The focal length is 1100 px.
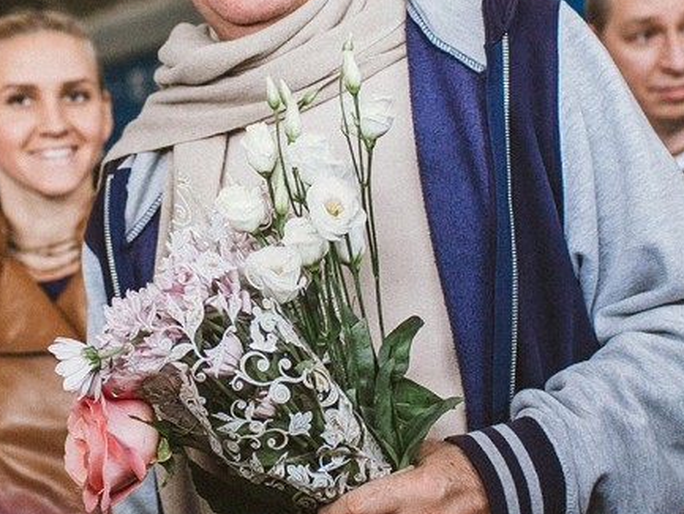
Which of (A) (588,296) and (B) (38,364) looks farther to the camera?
(B) (38,364)

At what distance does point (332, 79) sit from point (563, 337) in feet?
1.84

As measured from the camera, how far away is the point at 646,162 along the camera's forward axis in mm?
1796

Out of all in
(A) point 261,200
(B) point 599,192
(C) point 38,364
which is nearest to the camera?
(A) point 261,200

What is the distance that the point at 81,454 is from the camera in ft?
5.19

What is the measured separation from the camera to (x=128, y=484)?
1.59 m

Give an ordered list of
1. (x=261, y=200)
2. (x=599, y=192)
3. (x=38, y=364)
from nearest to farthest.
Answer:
(x=261, y=200) → (x=599, y=192) → (x=38, y=364)

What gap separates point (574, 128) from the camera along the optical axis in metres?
1.80

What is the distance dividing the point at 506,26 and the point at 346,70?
378 mm

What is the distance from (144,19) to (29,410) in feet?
7.55

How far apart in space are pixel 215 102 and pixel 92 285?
43cm

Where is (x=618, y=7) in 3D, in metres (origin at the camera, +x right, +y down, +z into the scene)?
(0.70, -0.64, 2.85)

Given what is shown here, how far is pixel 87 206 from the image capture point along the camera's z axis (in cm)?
284

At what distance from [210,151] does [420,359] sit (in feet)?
1.74

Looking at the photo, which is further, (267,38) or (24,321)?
(24,321)

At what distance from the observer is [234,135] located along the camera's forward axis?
1.97 metres

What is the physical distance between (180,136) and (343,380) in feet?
2.04

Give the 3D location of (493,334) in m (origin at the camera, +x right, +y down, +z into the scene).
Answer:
(0.24, 0.12, 1.80)

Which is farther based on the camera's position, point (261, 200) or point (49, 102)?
point (49, 102)

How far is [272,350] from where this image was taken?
4.88ft

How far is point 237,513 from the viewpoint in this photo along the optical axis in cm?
171

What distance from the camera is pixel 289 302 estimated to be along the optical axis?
1.56 m

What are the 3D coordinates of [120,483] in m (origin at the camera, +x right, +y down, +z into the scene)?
(-0.32, 0.32, 1.58)
